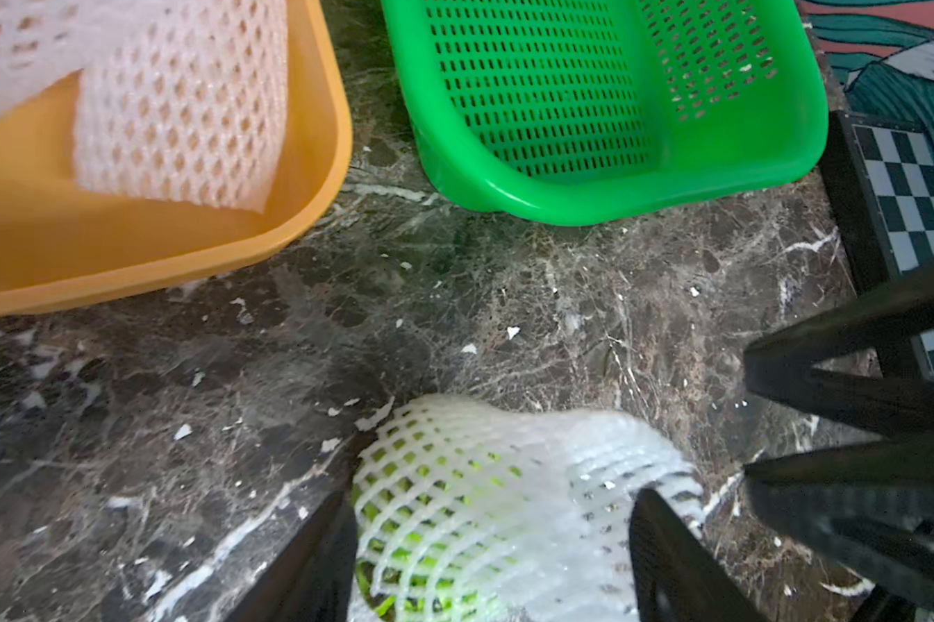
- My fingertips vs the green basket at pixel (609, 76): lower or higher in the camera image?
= lower
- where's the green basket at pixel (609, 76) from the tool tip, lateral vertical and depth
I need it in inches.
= right 3.5, then up 1.6, then forward 11.9
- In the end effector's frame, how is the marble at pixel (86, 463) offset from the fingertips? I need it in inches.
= left 6.1, then down 2.4, then forward 2.5
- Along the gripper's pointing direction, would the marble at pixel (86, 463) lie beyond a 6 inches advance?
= no
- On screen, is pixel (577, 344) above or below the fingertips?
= above
